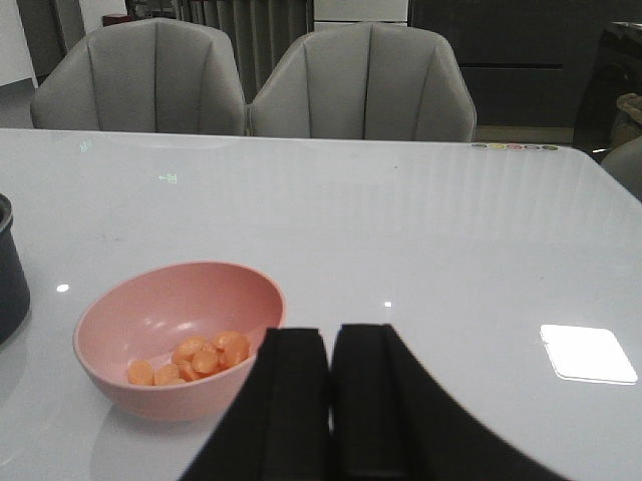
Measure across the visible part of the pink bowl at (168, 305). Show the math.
True span ≈ 12.9 cm
Edges: (123, 409), (219, 263)
Span in the image = √((219 − 123)² + (409 − 263)²) = 175 px
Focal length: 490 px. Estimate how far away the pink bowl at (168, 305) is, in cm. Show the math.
Distance from the camera = focal length × true span ÷ span in the image = 490 × 12.9 ÷ 175 = 36.1 cm
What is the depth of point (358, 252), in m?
0.514
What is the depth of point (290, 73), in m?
1.053
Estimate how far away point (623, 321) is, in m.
0.409
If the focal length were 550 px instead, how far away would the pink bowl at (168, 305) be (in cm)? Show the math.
Distance from the camera = focal length × true span ÷ span in the image = 550 × 12.9 ÷ 175 = 40.5 cm
